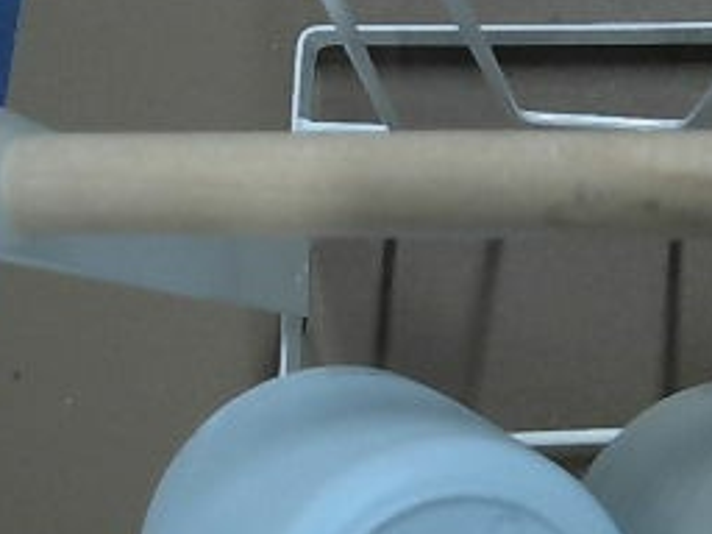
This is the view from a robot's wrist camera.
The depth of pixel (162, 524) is 23.1 centimeters.
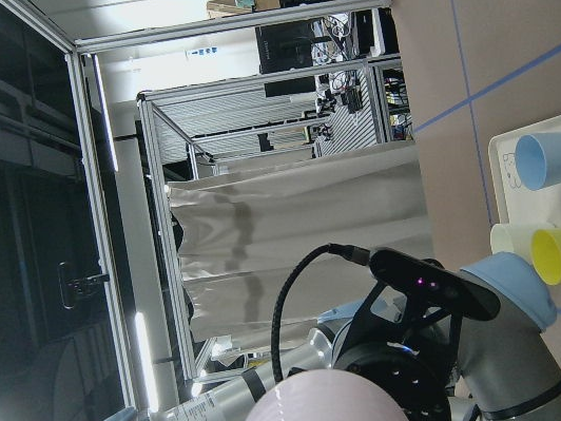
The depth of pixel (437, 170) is 125.4 centimeters.
